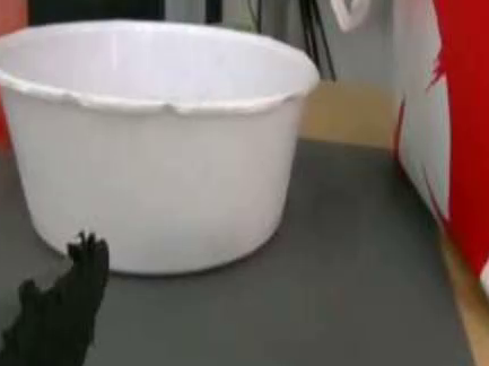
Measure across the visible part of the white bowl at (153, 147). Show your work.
Physical span ≈ 18.1 cm
Edge pixels: (12, 140), (292, 155)
Apparent span = √((292 − 12)² + (155 − 140)²) = 280 px
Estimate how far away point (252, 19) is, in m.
1.910
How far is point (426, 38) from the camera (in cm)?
36.9
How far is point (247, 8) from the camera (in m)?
1.891
